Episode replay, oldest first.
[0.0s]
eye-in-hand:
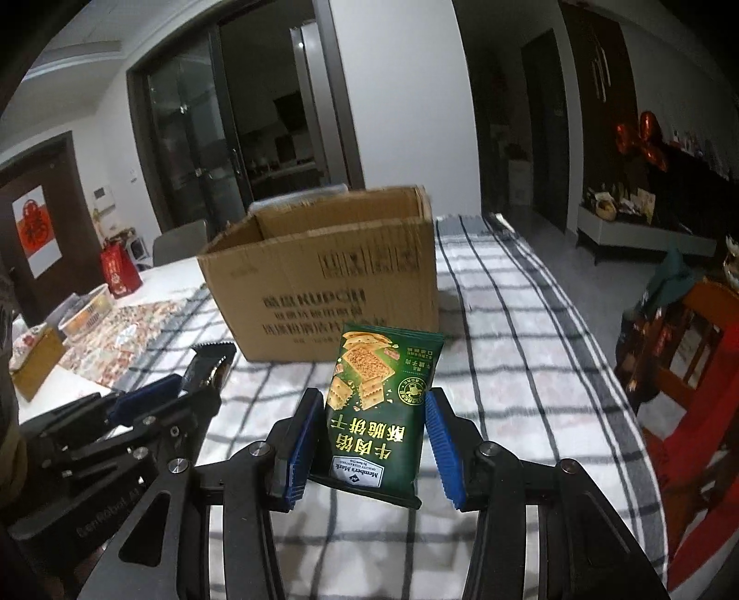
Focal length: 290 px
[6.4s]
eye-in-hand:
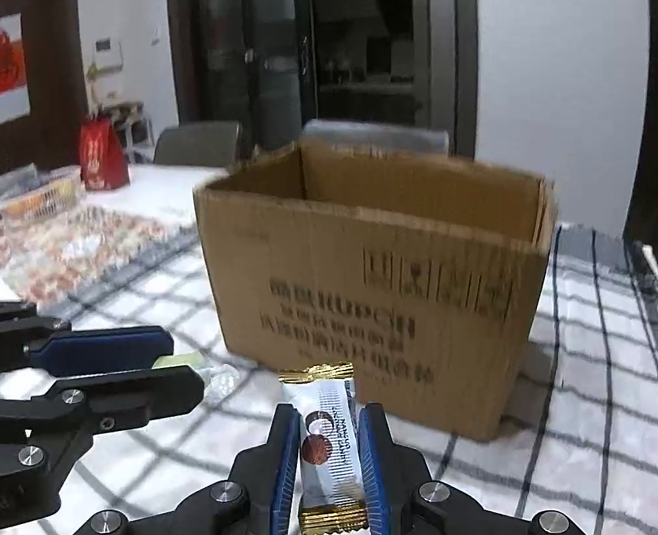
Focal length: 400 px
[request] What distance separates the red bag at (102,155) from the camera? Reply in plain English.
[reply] Its depth is about 87.8cm.
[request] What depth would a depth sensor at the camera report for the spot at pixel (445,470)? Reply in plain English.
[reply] Approximately 22.7cm.
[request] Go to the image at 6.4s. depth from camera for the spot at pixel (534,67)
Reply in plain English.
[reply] Roughly 107.9cm from the viewpoint.
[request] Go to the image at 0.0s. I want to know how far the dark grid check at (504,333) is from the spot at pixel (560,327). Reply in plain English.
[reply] Around 7.7cm, point to point.
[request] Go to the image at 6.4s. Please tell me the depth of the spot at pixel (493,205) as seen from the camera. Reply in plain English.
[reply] It's about 30.5cm away.
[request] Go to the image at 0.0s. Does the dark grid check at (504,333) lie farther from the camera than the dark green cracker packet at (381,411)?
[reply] yes
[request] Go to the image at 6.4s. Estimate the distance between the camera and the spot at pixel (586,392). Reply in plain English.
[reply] I'd estimate 27.0cm.
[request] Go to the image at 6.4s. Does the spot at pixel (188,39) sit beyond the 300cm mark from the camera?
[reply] no
